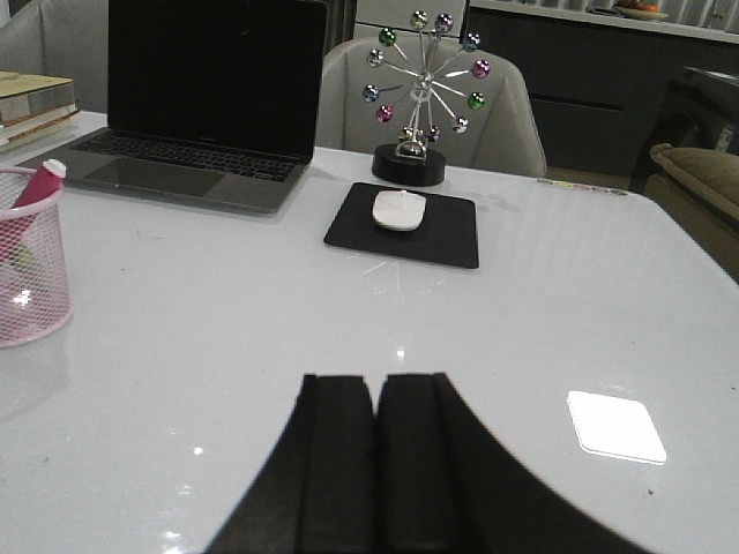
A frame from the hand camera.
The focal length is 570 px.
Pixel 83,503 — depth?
Close to 29.1 cm.
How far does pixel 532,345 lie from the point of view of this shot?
It's roughly 47.0 cm from the lens.
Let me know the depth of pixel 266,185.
Roughly 69.5 cm from the viewpoint.
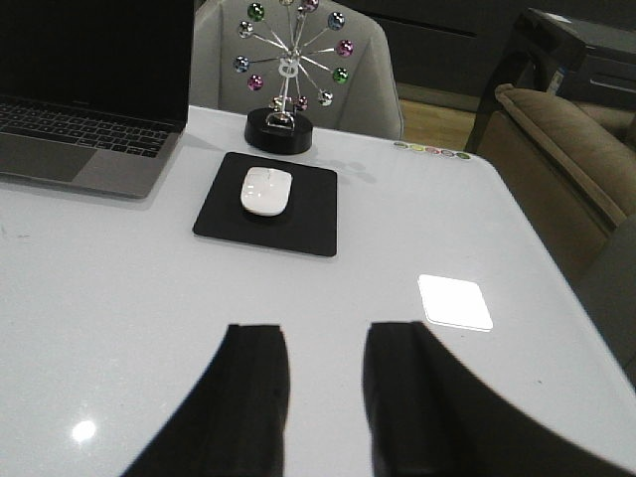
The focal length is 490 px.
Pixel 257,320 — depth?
Close to 45.6 cm.
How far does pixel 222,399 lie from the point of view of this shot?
It's roughly 8.3 cm from the lens.
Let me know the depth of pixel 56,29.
Roughly 67.6 cm from the viewpoint.
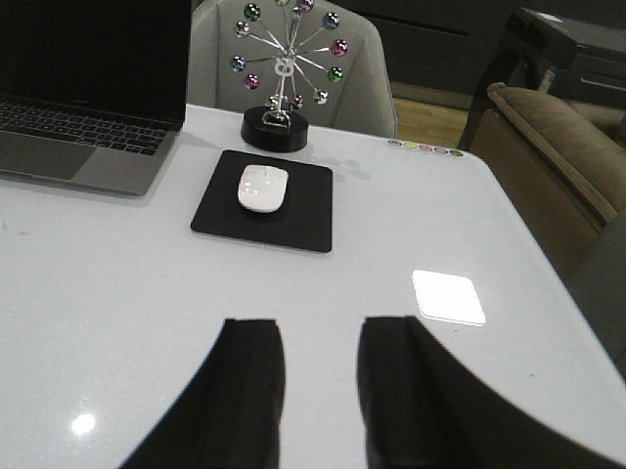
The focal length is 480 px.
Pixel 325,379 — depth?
Close to 41.1 cm.
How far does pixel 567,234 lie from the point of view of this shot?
It's roughly 114.4 cm from the lens.
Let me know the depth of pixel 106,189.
Roughly 56.4 cm from the viewpoint.
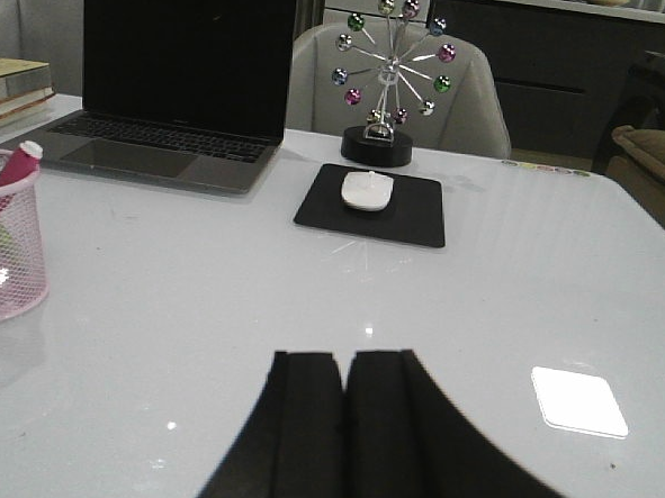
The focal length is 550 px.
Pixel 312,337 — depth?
Close to 42.0 cm.
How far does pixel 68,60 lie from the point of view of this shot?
It's roughly 117.0 cm from the lens.
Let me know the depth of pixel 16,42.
Roughly 113.2 cm from the viewpoint.
